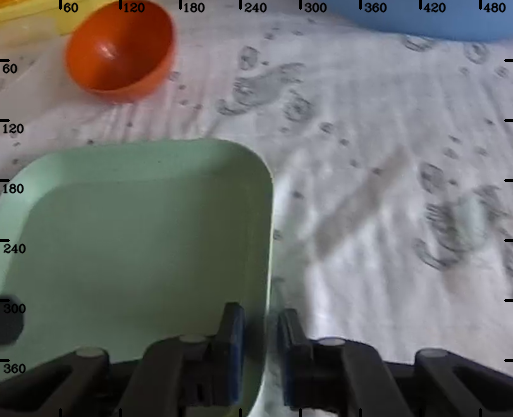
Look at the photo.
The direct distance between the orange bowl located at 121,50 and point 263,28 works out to 9 centimetres.
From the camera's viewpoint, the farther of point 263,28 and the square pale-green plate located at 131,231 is point 263,28.
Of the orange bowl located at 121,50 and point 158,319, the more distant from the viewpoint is the orange bowl located at 121,50.
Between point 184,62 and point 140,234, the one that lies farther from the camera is point 184,62.
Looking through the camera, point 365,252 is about 18 centimetres away.
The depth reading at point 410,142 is 21 centimetres.
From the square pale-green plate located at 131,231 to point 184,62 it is 13 centimetres.
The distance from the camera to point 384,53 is 25 centimetres.
